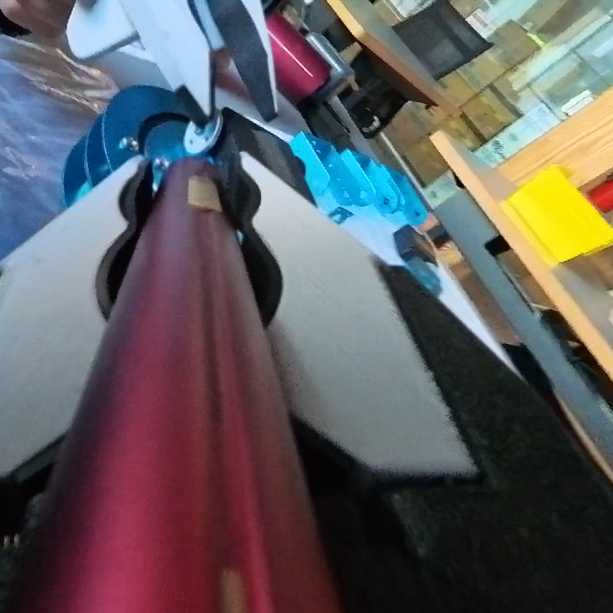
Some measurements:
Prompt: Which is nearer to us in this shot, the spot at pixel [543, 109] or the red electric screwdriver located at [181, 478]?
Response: red electric screwdriver located at [181, 478]

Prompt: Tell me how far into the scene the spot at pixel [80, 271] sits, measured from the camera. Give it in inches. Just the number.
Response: 3.4

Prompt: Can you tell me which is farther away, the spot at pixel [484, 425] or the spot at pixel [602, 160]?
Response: spot at pixel [602, 160]

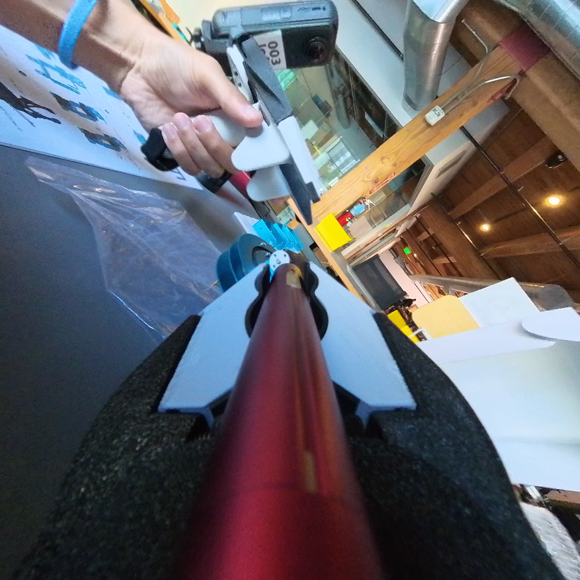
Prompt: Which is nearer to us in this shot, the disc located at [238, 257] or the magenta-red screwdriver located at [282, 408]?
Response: magenta-red screwdriver

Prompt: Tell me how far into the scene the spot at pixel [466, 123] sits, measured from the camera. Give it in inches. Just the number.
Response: 134.9

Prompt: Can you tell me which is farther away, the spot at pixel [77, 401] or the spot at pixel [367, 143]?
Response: spot at pixel [367, 143]

